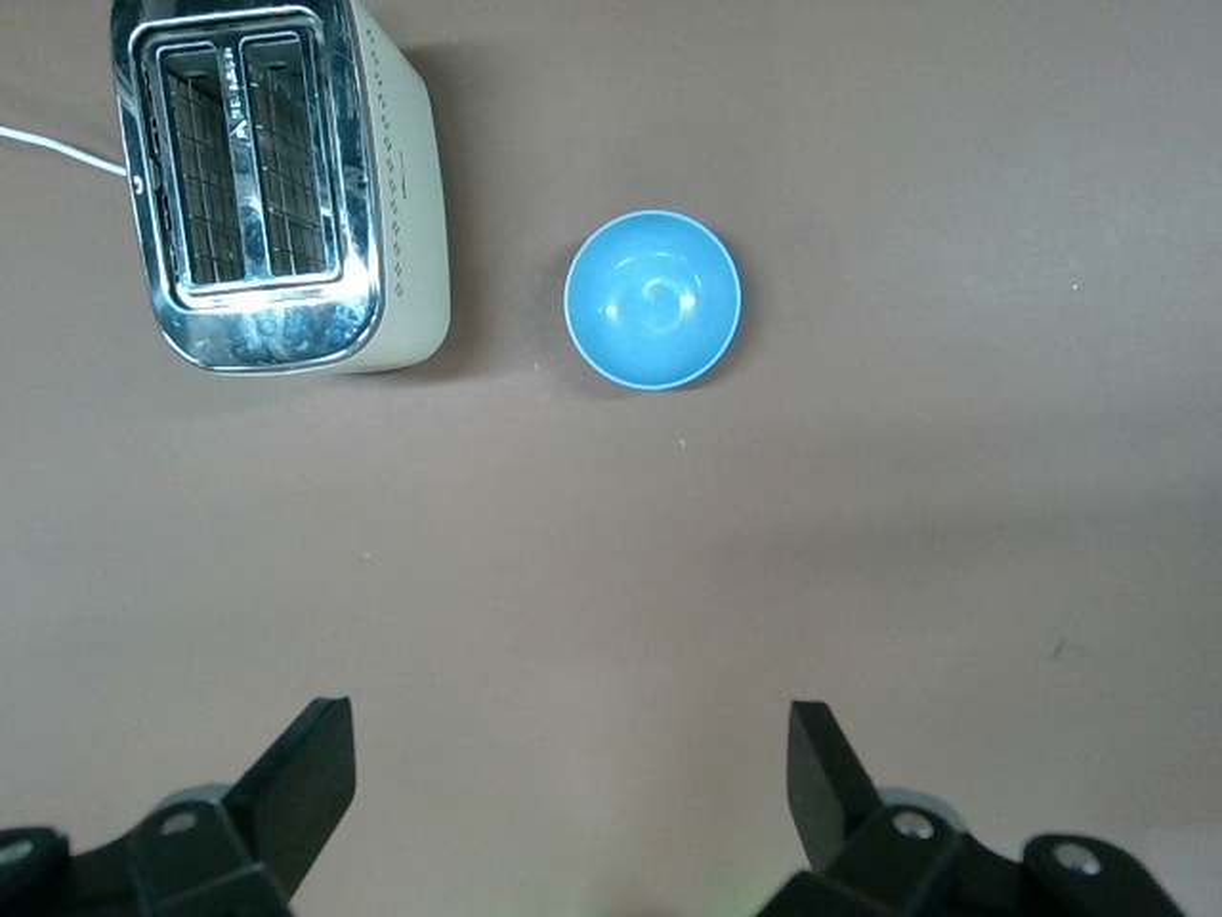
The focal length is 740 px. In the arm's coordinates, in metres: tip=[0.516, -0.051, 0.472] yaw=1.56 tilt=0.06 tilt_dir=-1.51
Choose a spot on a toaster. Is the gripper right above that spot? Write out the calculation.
Toaster: pixel (268, 182)
Where the gripper would land: (639, 487)
Error right in the image ≈ -0.225 m
Error up in the image ≈ 0.218 m
Image right, in the arm's axes = (cos(yaw), sin(yaw)) = (cos(1.56), sin(1.56)) = (0.011, 1.000)
Image up, in the arm's axes = (-sin(yaw), cos(yaw)) = (-1.000, 0.011)
Move = error right · image right + error up · image up = -0.225 · (0.011, 1.000) + 0.218 · (-1.000, 0.011) = (-0.220, -0.223) m
New position = tip + move = (0.516, -0.051) + (-0.220, -0.223) = (0.296, -0.274) m
Length of the move = √((-0.220)² + (-0.223)²) = 0.313 m
Lined up (within 0.02 m)? 0.313 ≥ 0.02, so no
